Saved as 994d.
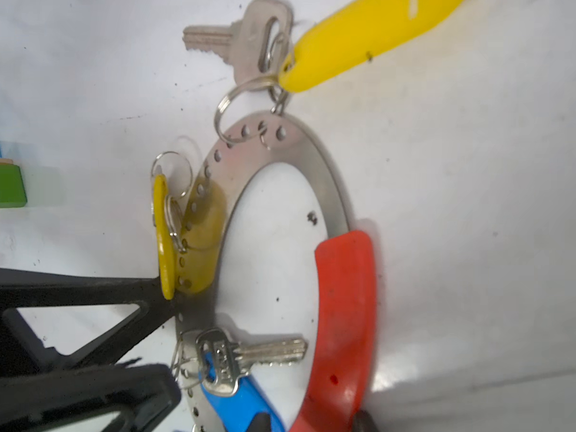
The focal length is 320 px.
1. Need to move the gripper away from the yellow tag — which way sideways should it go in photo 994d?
left
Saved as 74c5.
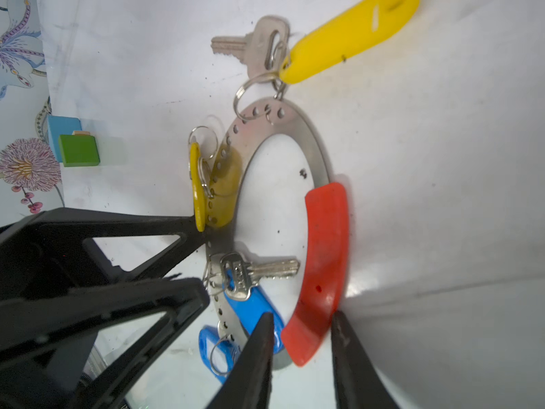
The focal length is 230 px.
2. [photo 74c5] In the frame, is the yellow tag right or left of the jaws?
right
